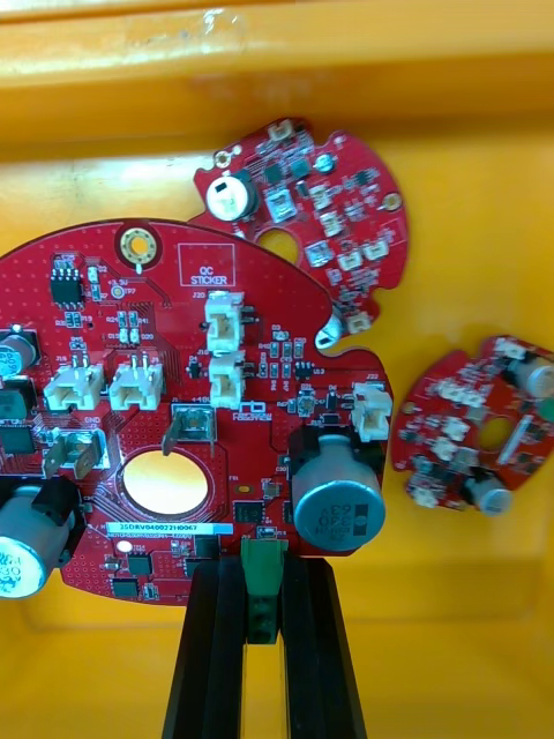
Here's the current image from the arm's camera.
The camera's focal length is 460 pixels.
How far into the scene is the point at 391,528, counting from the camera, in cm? ~24 centimetres.
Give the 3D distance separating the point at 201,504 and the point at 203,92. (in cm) ~12 centimetres.
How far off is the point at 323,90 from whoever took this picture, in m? ~0.14 metres.
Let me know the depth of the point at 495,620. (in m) ~0.26 metres.
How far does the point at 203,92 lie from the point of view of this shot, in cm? ~14 centimetres.
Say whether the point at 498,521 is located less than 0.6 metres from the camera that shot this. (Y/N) Y.
